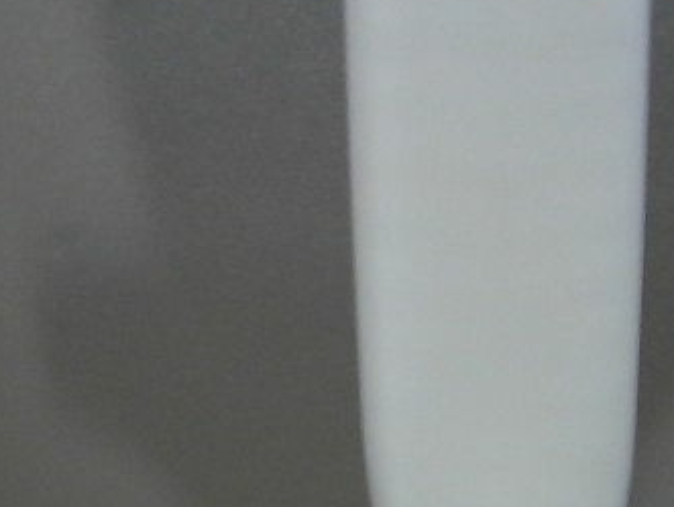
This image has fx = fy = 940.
Q: Need depth of pixel (x=477, y=332) from the camera.
A: approx. 4.4 in
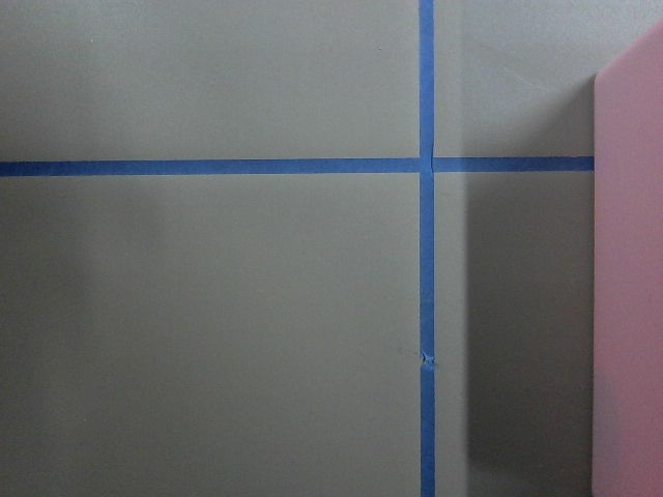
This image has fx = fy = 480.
Q: Need depth of pixel (x=116, y=95) from the camera.
A: approx. 13.0 in
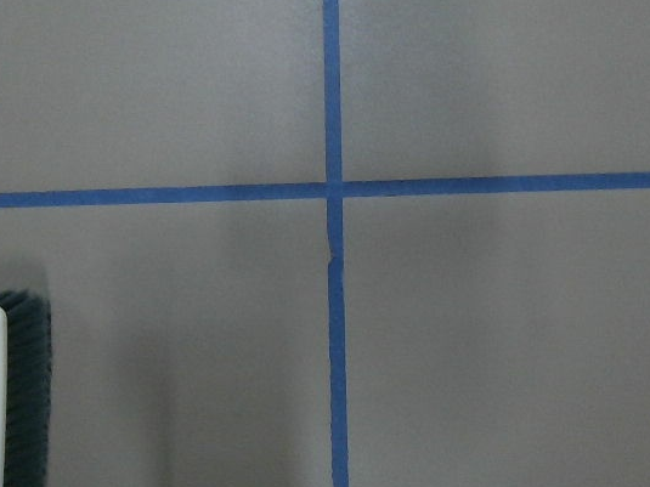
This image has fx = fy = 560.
Q: Need depth of pixel (x=629, y=371) from the camera.
A: approx. 13.2 in
